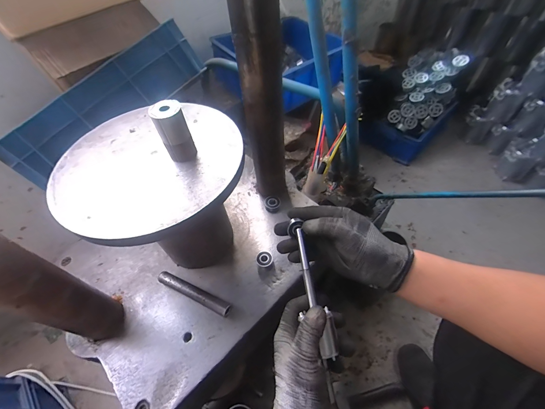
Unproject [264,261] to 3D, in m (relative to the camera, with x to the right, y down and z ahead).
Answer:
(-0.015, 0.101, 0.462)

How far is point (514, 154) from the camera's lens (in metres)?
1.014

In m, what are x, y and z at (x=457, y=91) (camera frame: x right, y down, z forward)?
(0.845, -0.514, 1.180)

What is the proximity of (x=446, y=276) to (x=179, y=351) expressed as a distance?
15.37 inches

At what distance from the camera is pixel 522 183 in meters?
1.059

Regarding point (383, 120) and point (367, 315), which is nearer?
point (367, 315)

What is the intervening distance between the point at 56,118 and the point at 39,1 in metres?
0.187

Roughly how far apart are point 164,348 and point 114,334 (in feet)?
0.279

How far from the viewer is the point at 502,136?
108.8cm

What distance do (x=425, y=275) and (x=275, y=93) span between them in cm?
32.6

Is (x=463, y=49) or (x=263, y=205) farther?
(x=463, y=49)

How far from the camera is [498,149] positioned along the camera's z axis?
111.6 cm

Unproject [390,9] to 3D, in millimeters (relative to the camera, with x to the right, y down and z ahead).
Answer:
(636, -1049, 1395)

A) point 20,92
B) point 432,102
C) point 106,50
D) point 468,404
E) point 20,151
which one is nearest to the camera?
point 468,404

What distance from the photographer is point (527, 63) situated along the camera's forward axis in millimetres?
945

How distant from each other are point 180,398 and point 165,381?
0.111 ft

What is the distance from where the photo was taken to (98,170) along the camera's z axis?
0.361 meters

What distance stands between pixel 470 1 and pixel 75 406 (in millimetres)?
1834

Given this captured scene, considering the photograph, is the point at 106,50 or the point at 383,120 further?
the point at 383,120

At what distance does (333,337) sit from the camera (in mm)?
328

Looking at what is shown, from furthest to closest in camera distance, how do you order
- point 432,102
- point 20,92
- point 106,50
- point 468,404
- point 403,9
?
point 403,9, point 432,102, point 20,92, point 106,50, point 468,404

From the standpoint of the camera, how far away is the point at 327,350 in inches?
12.61

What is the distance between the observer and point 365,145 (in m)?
1.160
